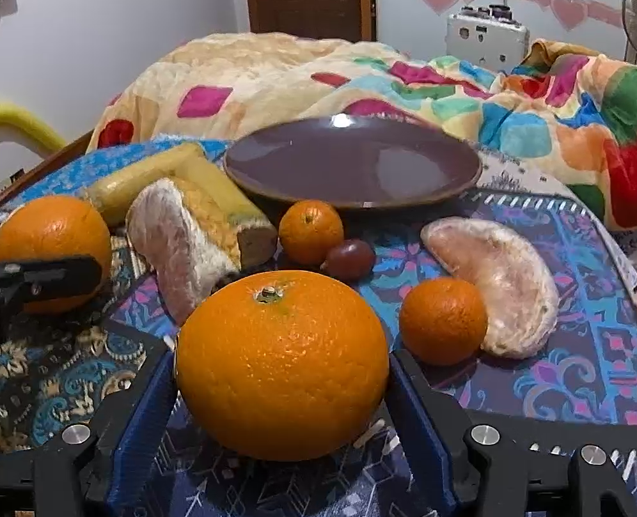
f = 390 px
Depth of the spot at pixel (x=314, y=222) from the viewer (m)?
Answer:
approximately 0.197 metres
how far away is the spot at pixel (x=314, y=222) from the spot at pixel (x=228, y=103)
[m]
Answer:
approximately 0.481 metres
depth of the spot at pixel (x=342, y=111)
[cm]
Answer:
approximately 49.9 centimetres
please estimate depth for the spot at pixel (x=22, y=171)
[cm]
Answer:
approximately 109.4 centimetres
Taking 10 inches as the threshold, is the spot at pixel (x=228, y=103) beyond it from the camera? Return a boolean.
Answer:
true
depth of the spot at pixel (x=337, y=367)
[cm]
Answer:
approximately 9.2 centimetres
